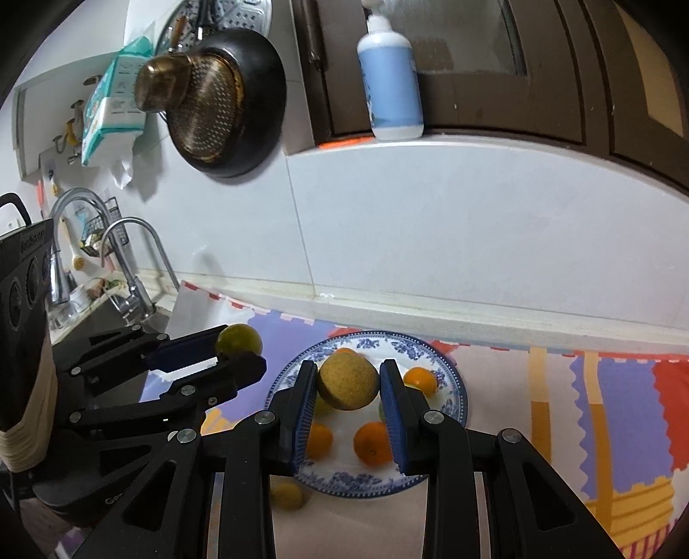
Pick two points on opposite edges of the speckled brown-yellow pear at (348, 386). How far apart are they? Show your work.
Actual span: about 2.6 cm
Edge pixels: (348, 351), (348, 410)
Span in the image = 410 - 351 = 59 px
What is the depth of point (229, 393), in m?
0.114
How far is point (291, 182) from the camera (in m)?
0.304
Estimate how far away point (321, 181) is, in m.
0.288
